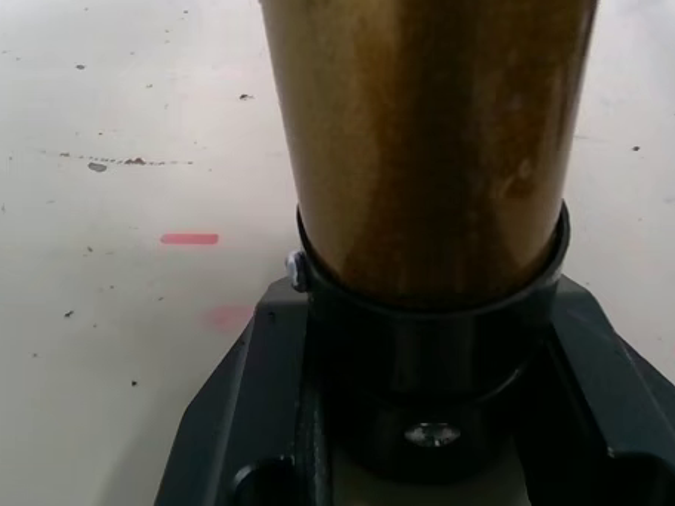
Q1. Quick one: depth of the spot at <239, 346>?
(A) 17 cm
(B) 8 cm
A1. B

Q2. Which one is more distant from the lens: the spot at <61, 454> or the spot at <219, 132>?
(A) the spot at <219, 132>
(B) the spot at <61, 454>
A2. A

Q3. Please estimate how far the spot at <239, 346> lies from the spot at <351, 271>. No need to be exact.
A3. 2 cm

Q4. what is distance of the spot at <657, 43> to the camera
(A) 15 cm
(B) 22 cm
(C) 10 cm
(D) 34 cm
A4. A

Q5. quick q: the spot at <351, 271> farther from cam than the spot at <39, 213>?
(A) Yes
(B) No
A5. B

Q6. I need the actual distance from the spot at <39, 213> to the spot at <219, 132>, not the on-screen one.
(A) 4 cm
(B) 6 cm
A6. A

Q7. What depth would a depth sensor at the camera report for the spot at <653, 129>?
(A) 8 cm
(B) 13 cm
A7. B

